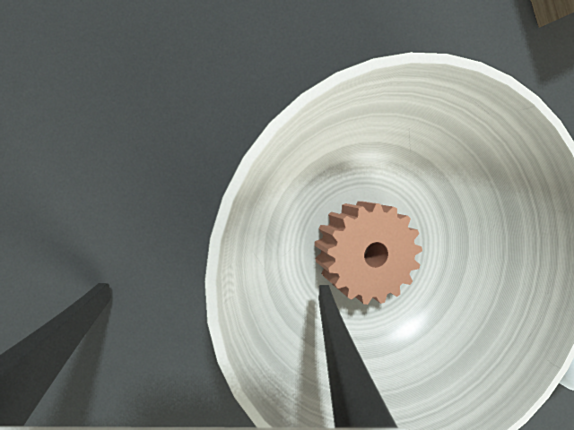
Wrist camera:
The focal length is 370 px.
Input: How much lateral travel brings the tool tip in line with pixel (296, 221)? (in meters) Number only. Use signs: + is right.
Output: +0.034
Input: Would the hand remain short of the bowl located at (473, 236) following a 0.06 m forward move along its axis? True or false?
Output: False
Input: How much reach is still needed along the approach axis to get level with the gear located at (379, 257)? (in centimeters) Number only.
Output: 1.4
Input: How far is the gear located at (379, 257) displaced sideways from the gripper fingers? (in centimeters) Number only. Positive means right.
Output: +7.0
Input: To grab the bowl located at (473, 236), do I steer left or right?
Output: right
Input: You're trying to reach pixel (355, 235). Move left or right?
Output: right
